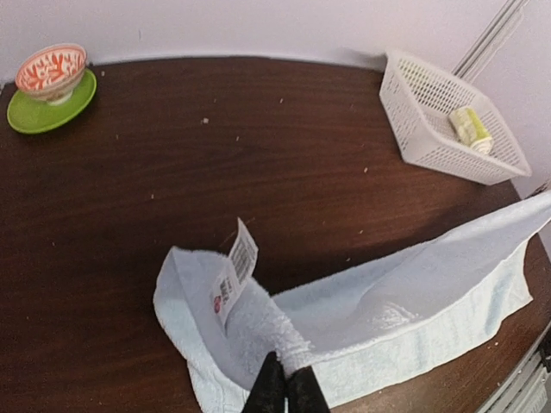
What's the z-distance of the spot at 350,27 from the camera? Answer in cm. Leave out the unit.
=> 53.2
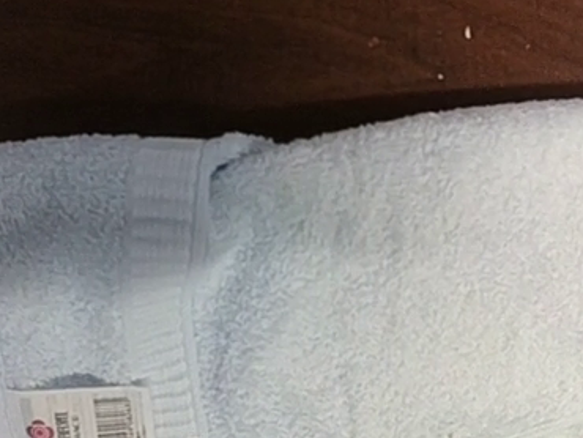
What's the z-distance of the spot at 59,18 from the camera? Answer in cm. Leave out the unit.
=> 15.6
